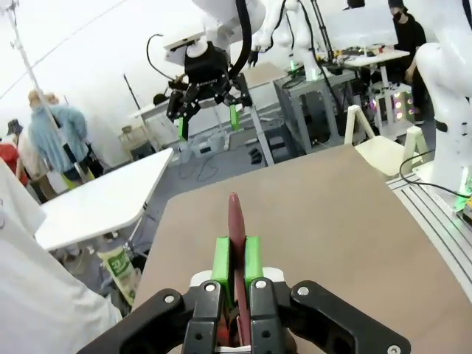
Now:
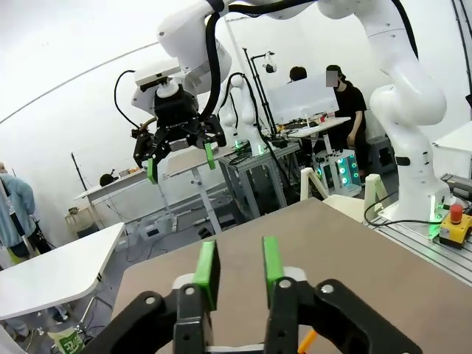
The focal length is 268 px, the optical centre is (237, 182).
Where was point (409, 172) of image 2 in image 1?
[445, 139]
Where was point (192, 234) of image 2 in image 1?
[243, 153]
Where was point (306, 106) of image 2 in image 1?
[364, 35]
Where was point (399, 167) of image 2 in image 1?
[437, 130]
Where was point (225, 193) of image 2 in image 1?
[279, 113]
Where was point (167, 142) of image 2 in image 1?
[197, 101]
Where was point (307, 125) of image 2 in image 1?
[364, 54]
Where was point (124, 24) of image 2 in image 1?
out of view
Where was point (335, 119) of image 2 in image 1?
[394, 52]
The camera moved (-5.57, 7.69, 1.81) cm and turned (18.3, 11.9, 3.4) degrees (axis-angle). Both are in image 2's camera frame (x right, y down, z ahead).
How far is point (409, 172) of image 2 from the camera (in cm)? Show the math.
Match in image 1: (445, 139)
Lens distortion: too large to triangulate
Estimated depth ≈ 61.9 cm
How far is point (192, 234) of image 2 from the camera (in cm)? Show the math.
Match in image 1: (243, 153)
Lens distortion: small
Without the rotation = (243, 153) rotated by (-18.3, -11.9, -3.4) degrees = (187, 242)
Shift in y = 242 - 234 = 8 px, too small to triangulate
Estimated depth ≈ 320.1 cm
